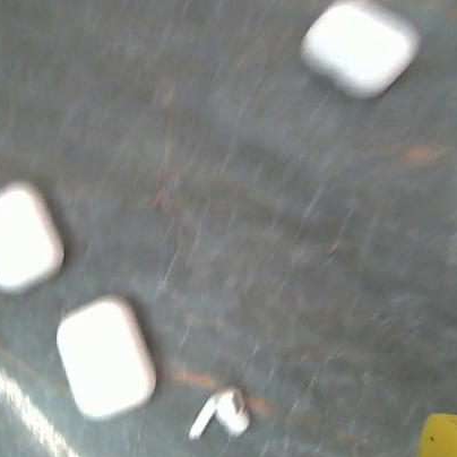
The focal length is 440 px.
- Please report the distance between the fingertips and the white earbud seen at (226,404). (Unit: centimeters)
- 13.2 cm
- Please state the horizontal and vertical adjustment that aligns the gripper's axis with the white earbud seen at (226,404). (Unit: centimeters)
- 1.5 cm right, 8.5 cm down
